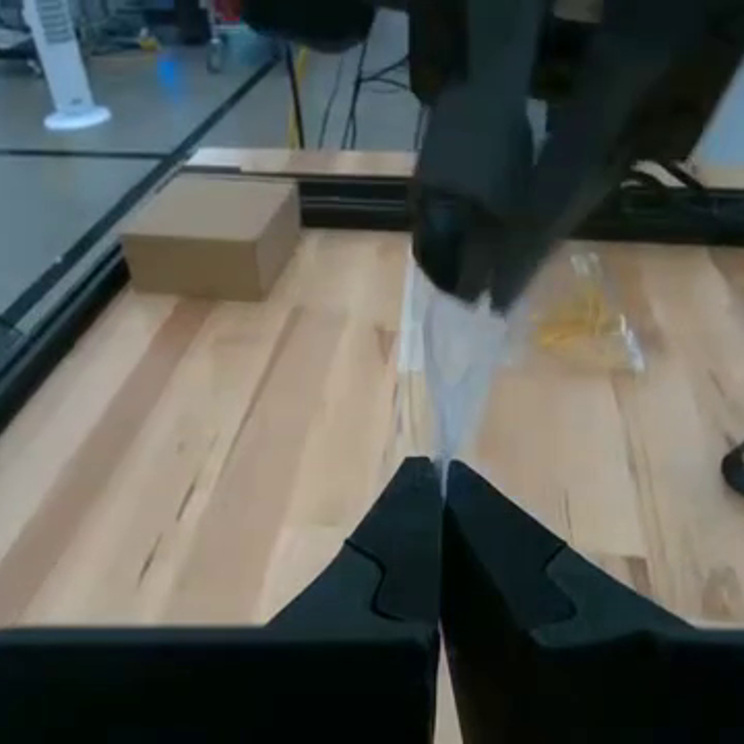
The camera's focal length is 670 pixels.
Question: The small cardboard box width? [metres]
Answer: 0.129 m

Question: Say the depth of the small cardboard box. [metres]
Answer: 0.482 m

